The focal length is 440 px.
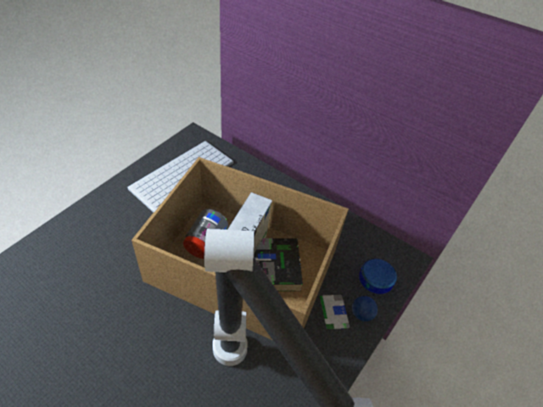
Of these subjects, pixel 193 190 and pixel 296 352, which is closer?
pixel 296 352

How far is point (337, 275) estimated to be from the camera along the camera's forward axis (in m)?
1.11

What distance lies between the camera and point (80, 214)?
1177mm

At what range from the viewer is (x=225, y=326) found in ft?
2.66

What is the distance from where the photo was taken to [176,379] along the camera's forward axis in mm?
907

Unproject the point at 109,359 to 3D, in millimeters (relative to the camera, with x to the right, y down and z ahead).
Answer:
(-352, 339, 920)

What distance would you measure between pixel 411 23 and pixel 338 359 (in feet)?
2.52

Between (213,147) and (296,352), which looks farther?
(213,147)

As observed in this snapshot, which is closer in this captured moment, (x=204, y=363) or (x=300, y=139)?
(x=204, y=363)

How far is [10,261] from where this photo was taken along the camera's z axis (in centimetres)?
105.9

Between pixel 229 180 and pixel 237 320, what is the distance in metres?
0.43

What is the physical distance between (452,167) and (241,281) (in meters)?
0.81

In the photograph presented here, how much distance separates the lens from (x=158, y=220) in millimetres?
1003

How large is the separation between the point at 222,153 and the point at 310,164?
11.96 inches

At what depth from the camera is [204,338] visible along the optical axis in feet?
3.19

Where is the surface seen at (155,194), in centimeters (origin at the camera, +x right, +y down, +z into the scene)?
(-33.1, -2.5, 122.5)

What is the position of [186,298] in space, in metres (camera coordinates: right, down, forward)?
(-0.202, 0.224, 1.017)

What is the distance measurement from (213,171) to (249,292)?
60.4 cm

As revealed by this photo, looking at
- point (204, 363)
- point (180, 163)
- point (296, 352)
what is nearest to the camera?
point (296, 352)

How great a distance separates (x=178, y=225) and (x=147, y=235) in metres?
0.16

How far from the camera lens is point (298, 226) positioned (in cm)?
114.3

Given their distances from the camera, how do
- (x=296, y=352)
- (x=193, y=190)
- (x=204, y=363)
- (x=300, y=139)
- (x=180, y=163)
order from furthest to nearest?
(x=300, y=139)
(x=180, y=163)
(x=193, y=190)
(x=204, y=363)
(x=296, y=352)

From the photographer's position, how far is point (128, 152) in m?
2.46
